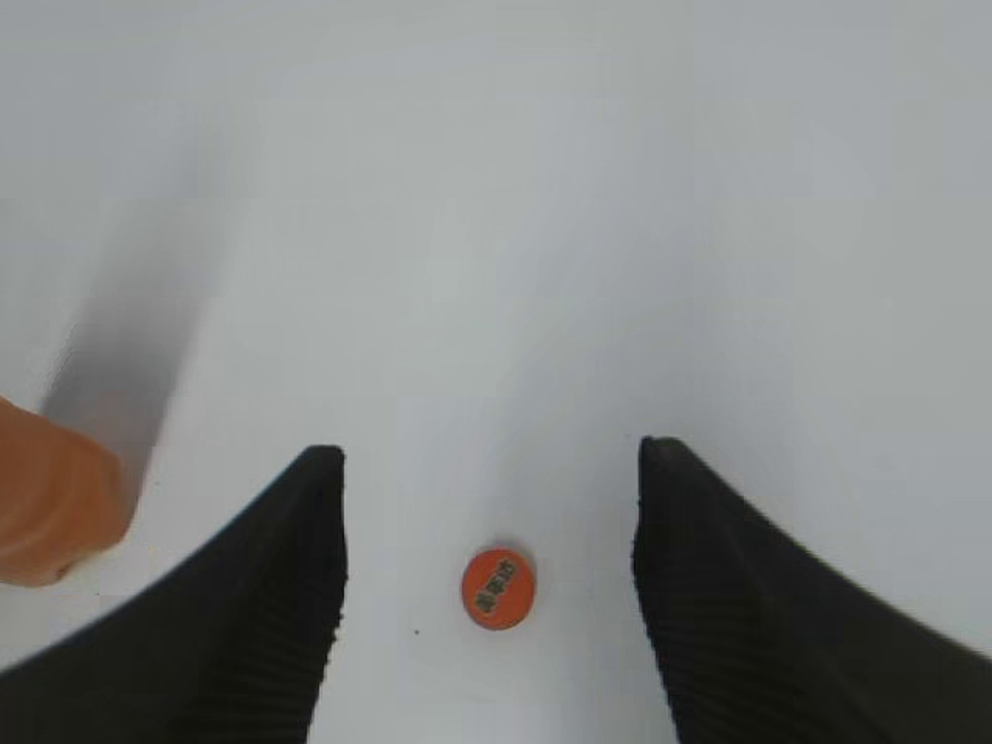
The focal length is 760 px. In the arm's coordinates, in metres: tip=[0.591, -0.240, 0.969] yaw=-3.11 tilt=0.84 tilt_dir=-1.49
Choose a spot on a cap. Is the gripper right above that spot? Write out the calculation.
Cap: pixel (496, 586)
Spot straight below the gripper: (514, 606)
Gap right in the picture ≈ -0.007 m
Gap up in the picture ≈ 0.007 m
Picture right, in the arm's axes = (cos(yaw), sin(yaw)) = (cos(-3.11), sin(-3.11)) = (-1.000, -0.032)
Picture up, in the arm's axes = (-sin(yaw), cos(yaw)) = (0.032, -1.000)
Move = gap right × picture right + gap up × picture up = -0.007 × (-1.000, -0.032) + 0.007 × (0.032, -1.000) = (0.007, -0.007) m
Goal = tip + move = (0.591, -0.240) + (0.007, -0.007) = (0.598, -0.247) m
Distance to move = √(0.007² + (-0.007)²) = 0.010 m
Lined up (within 0.02 m)? 0.010 < 0.02, so yes
